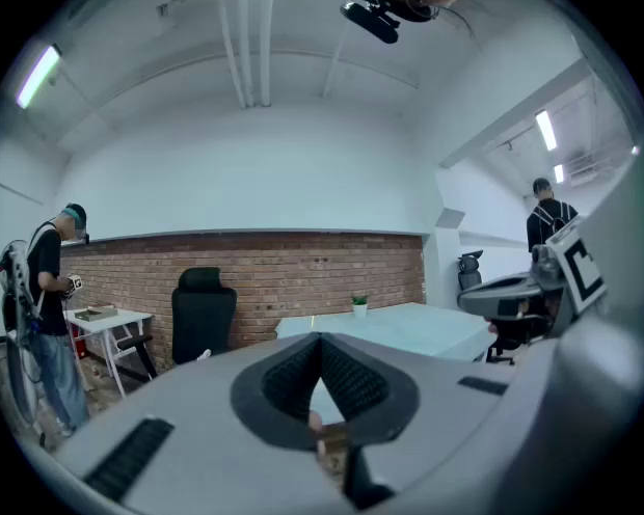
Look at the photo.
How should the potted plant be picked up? Grip the pot gently, keeping it upright
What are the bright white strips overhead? They are ceiling lights.
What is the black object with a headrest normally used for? Sitting on
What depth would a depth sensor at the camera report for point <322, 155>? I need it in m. The camera is separated from point <322, 155> by 1.20m.
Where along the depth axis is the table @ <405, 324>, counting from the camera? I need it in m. The table @ <405, 324> lies at roughly 0.83m from the camera.
